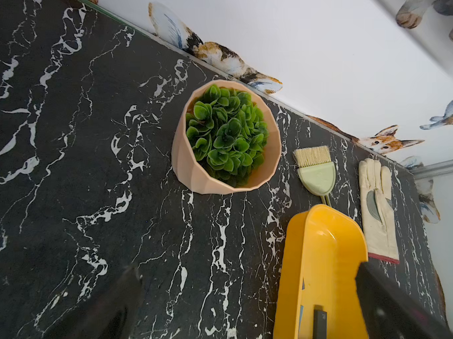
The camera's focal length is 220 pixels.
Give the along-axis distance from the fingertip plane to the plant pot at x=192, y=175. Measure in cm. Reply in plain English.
The approach depth from the fingertips to the plant pot at x=192, y=175 is about 15.9 cm.

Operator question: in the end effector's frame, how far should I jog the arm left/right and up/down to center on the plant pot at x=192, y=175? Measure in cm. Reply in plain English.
In the tool frame, pointing the fingers straight at the plant pot at x=192, y=175 calls for a shift of 6.9 cm left and 5.5 cm down.

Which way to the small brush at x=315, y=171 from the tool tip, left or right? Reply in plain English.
The small brush at x=315, y=171 lies to the gripper's right.

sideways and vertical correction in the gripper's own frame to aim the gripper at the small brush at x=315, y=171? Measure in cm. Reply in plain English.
Aligning the claw with the small brush at x=315, y=171 in the end effector's frame takes 14.5 cm right and 17.7 cm down.

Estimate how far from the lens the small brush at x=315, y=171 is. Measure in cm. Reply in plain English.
The small brush at x=315, y=171 appears at a camera distance of 49.7 cm.

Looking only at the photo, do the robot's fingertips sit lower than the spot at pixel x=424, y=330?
No.

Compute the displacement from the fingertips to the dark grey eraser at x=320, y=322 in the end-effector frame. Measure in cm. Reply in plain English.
In the tool frame, the dark grey eraser at x=320, y=322 is offset from the fingertips by 11.9 cm right, 33.0 cm down and 15.0 cm forward.

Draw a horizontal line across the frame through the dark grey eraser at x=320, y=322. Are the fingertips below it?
No.

